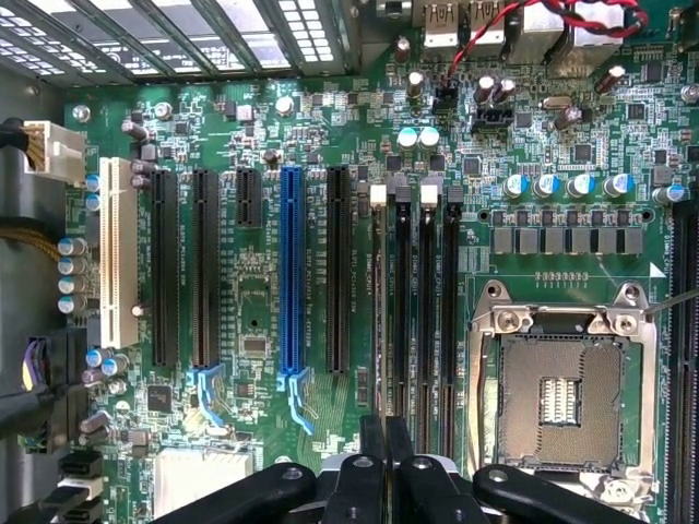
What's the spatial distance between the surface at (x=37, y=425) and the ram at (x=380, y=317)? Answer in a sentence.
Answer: The surface at (x=37, y=425) and the ram at (x=380, y=317) sit about 5.4 inches from each other.
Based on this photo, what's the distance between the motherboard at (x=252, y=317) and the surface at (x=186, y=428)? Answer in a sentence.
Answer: Measured in 3D, the distance from the motherboard at (x=252, y=317) to the surface at (x=186, y=428) is 2.5 inches.
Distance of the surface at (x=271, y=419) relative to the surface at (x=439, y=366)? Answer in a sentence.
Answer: The surface at (x=439, y=366) and the surface at (x=271, y=419) are 3.2 inches apart.
